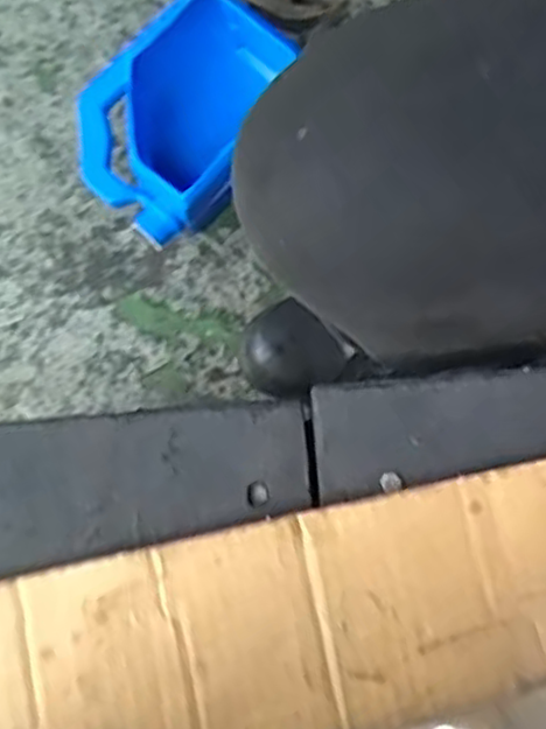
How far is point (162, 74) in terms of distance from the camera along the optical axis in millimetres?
732

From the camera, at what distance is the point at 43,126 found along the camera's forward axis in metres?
0.769

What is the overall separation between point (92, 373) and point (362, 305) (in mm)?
482

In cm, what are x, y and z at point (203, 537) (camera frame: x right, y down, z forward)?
(-2.6, 6.4, 31.5)

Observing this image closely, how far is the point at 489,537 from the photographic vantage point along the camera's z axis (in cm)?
31.2

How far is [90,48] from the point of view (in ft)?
2.547

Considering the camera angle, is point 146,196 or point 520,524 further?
point 146,196

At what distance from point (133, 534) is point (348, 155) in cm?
16.4

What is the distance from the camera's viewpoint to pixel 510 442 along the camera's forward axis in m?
0.323

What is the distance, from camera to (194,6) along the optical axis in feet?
2.321

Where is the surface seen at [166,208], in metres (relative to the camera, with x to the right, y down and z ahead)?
(-0.092, -0.135, 0.696)

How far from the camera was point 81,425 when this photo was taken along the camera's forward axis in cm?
32.4

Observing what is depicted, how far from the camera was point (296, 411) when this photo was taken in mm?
329

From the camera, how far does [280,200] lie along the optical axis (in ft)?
0.986

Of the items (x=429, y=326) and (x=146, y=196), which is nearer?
(x=429, y=326)

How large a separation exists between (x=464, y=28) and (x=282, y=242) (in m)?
0.104

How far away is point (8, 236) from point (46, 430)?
486 millimetres

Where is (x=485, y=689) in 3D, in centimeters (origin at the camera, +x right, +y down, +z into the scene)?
(7.8, 11.7, 30.6)

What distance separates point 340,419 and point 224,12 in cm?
53.7

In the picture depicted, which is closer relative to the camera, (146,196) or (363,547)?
(363,547)

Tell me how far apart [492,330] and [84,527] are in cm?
17.9
